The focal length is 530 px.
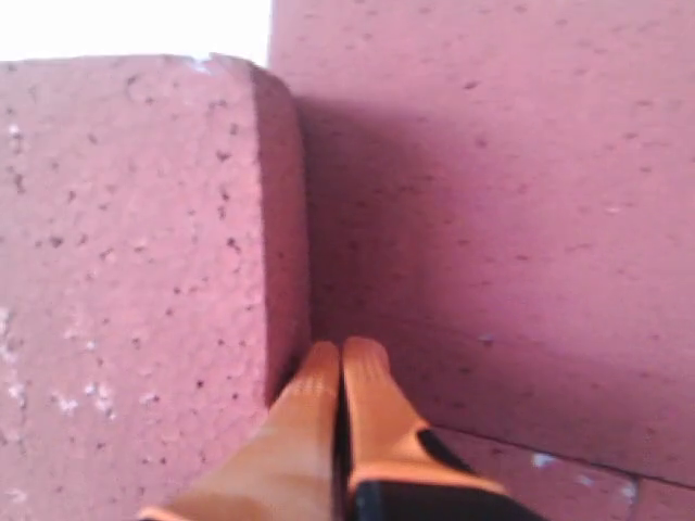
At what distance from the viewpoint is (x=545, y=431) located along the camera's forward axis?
0.475 ft

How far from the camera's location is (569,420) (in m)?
0.144

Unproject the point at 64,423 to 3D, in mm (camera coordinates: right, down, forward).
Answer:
(-56, 37, 108)

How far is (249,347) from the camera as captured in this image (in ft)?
0.334

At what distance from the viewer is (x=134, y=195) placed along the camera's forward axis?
0.099 metres

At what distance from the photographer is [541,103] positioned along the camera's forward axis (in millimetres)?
133

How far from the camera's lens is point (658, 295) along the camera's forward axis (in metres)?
0.137

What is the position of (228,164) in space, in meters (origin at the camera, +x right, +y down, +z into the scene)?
(-0.021, -0.013, 0.097)

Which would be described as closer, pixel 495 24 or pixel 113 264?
pixel 113 264

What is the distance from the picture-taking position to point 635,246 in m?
0.135

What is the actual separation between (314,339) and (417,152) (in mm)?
58

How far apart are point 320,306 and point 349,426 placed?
5.7 cm

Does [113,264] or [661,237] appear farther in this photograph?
[661,237]

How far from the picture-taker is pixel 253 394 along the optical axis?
0.103 metres

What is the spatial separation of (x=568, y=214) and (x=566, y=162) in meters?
0.013

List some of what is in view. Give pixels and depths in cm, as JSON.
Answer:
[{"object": "flat brick", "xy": [500, 217], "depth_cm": 13.8}]

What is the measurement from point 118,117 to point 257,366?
52mm
